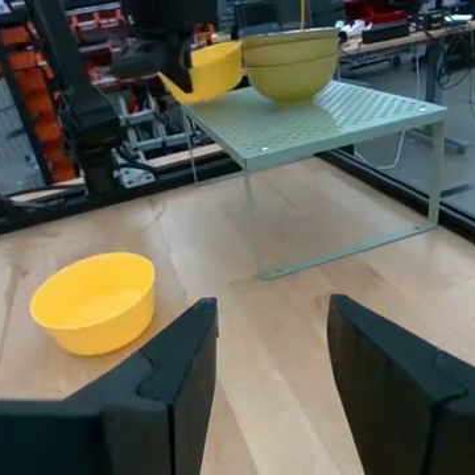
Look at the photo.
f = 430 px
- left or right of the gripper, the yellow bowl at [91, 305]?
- Relative to the gripper, the yellow bowl at [91, 305] is on the left.
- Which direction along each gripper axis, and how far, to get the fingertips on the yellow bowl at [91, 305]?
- Using the gripper's own axes, the move from the fingertips to the yellow bowl at [91, 305] is 15.4 cm left, 16.8 cm down and 30.3 cm forward.
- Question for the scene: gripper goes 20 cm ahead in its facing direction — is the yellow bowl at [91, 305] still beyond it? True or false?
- True
